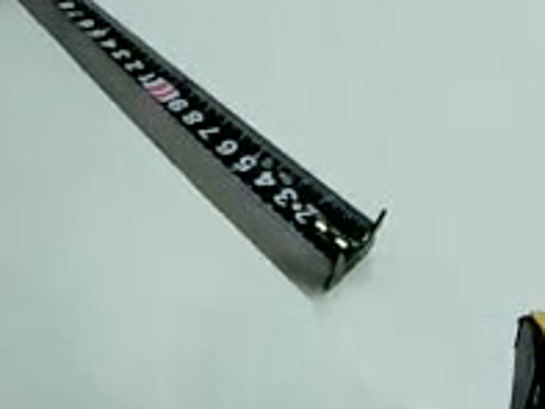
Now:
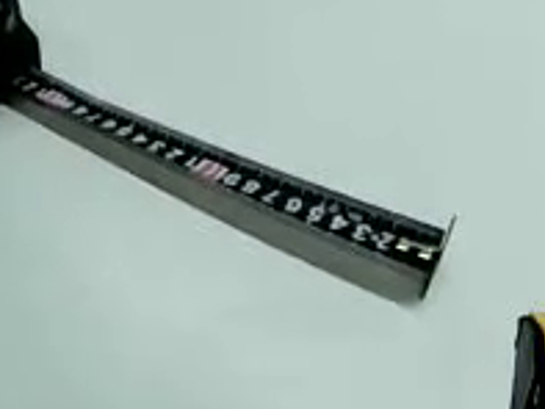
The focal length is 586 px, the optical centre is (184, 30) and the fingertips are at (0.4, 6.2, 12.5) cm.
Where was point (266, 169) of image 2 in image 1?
[215, 103]
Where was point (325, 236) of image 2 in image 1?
[245, 190]
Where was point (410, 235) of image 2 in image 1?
[334, 216]
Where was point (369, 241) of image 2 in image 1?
[288, 209]
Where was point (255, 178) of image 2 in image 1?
[201, 109]
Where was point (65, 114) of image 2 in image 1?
[52, 6]
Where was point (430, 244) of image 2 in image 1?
[351, 233]
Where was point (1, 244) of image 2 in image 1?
out of view
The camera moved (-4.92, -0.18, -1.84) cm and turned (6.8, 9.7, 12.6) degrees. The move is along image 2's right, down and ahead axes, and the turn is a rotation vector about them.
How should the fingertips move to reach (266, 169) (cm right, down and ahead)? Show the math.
In image 1: (215, 103)
Lens distortion: small
Corrected for the turn = (215, 103) rotated by (-6.8, -9.7, -12.6) degrees = (139, 177)
Disparity in x = 139 - 266 = -127 px
Pixels from centre = 139 - 184 = -45 px
Depth = (focal length * move right - pixels from centre * move ahead) / disparity = (586 * (-4.92) - (-45) * (-1.84)) / (-127) = (-2883.12 - 82.8) / (-127) = -2965.92 / (-127) = 23.4 cm
Right of the camera ≈ 3.4 cm
Down from the camera ≈ 5.7 cm
Offset = (right, down, depth) - fingertips = (3.4, 5.7, 23.4) - (0.4, 6.2, 12.5) = (3.0, -0.5, 10.9) cm
Between the fingers? no
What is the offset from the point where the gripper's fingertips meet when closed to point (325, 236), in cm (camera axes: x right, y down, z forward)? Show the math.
In image 1: (245, 190)
Lens distortion: large, but it has little effect on this depth
Corrected for the turn = (245, 190) rotated by (-6.8, -9.7, -12.6) degrees = (189, 258)
Disparity in x = 189 - 325 = -136 px
Pixels from centre = 189 - 184 = 5 px
Depth = (focal length * move right - pixels from centre * move ahead) / disparity = (586 * (-4.92) - 5 * (-1.84)) / (-136) = (-2883.12 - (-9.2)) / (-136) = -2873.92 / (-136) = 21.1 cm
Right of the camera ≈ 5.4 cm
Down from the camera ≈ 7.9 cm
Offset = (right, down, depth) - fingertips = (5.4, 7.9, 21.1) - (0.4, 6.2, 12.5) = (5.0, 1.7, 8.6) cm
Between the fingers? no
